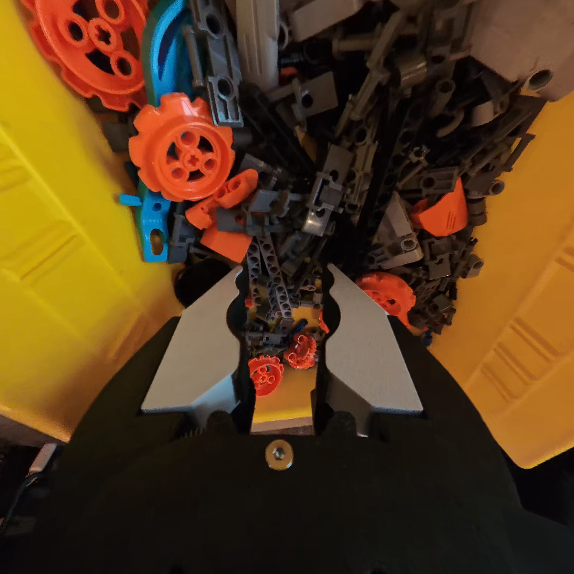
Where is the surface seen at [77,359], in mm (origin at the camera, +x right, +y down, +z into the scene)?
(-74, 26, 85)

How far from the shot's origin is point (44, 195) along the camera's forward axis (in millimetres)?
78

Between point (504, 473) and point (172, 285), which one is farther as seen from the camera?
point (172, 285)

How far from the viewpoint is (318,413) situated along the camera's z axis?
0.628ft

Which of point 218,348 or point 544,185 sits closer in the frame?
point 218,348

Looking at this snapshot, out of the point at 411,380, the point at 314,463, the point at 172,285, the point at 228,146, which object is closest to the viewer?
the point at 314,463

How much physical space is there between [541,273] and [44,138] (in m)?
0.209

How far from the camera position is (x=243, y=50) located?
3.13 inches

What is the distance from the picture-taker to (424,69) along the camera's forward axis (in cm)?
7.7

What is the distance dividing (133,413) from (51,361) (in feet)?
0.130

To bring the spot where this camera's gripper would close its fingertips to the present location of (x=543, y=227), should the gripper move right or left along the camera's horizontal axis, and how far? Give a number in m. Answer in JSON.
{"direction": "right", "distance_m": 0.118}

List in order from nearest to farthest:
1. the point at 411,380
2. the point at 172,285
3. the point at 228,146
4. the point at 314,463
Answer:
the point at 314,463, the point at 411,380, the point at 228,146, the point at 172,285

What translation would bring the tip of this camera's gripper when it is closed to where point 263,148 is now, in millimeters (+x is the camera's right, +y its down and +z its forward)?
(-10, -46, -47)

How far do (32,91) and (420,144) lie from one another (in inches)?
5.65

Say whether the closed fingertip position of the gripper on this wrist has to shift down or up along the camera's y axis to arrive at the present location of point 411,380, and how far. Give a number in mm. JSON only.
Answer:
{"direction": "down", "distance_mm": 41}

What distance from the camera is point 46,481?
154.5 cm

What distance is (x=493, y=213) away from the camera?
0.132 metres

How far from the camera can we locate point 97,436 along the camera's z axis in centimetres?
5.7

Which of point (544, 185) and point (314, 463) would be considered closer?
point (314, 463)

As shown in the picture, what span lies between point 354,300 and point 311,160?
65mm

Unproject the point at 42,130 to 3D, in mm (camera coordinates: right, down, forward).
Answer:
(-80, -51, 78)

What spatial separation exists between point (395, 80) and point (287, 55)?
0.039 meters

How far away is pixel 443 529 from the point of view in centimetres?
4.1

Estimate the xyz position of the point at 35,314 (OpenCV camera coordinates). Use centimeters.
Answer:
(-7.7, 0.8, 7.3)

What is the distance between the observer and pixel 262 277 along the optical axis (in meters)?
0.140

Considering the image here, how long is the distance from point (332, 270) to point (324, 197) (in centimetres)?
3.5

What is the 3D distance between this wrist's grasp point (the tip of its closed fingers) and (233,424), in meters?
0.106
